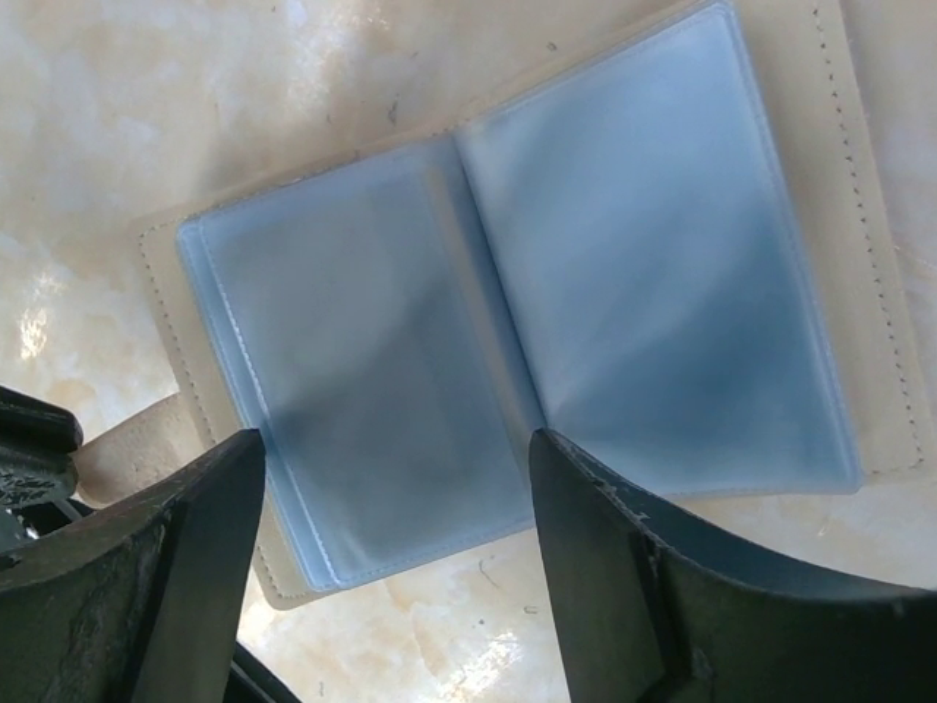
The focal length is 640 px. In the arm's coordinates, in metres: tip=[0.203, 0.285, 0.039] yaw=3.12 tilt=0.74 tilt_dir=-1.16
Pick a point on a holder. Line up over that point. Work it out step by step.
Holder: pixel (511, 336)
Where the gripper would land: (396, 443)
Error right in the picture: about 0.023 m
Error up in the picture: about 0.025 m
Picture right, in the arm's axes = (cos(yaw), sin(yaw)) = (cos(3.12), sin(3.12)) = (-1.000, 0.022)
Picture up, in the arm's axes = (-sin(yaw), cos(yaw)) = (-0.022, -1.000)
Move = error right * picture right + error up * picture up = 0.023 * (-1.000, 0.022) + 0.025 * (-0.022, -1.000) = (-0.024, -0.024) m
Target = tip + move = (0.203, 0.285) + (-0.024, -0.024) = (0.179, 0.261) m
Length of the move = sqrt((-0.024)^2 + (-0.024)^2) = 0.034 m
Already lined up (within 0.02 m)? 0.034 >= 0.02, so no
